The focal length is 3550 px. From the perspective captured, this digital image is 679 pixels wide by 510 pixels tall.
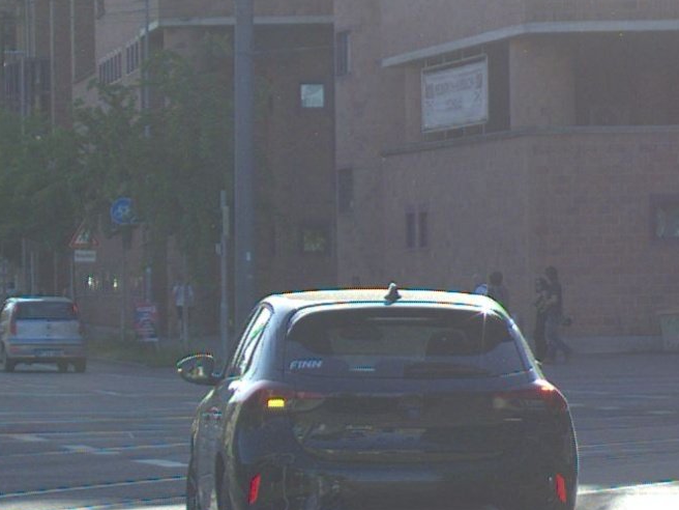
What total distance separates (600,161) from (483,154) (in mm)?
6143

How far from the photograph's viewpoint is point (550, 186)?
71.3 m

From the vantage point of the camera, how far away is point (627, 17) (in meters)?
70.5

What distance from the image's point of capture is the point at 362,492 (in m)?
16.1

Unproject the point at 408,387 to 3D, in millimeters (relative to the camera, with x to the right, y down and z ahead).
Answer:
(316, 602, 16228)

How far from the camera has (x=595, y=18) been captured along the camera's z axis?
70.5 metres

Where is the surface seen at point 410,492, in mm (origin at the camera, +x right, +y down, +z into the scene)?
(321, 1076, 16152)

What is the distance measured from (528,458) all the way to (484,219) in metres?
60.1

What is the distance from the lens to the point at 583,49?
72.0 m

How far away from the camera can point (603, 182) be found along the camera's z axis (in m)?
70.5

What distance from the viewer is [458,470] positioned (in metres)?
16.1

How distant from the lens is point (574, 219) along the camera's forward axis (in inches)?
2778

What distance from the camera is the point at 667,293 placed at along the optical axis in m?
70.4

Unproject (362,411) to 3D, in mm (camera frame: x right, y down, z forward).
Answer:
(106, 705, 16134)
